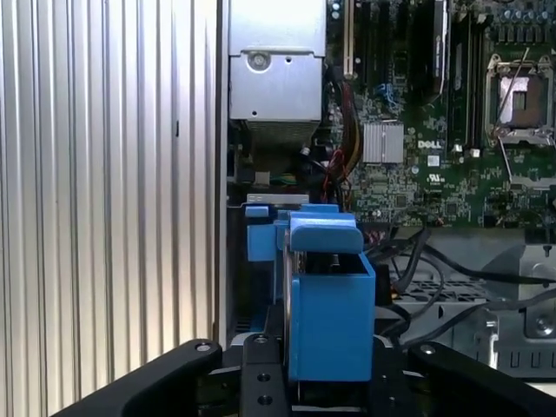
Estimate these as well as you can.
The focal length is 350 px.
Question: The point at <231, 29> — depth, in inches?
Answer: ~9.0 in.

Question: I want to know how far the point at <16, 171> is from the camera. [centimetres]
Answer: ~38.3 cm.

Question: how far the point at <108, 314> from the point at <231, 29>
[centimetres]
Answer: ~33.3 cm.

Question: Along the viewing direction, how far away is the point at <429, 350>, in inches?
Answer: ~4.1 in.

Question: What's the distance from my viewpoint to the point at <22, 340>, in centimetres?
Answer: ~38.7 cm.

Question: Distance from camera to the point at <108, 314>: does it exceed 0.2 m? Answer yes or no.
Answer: Yes.

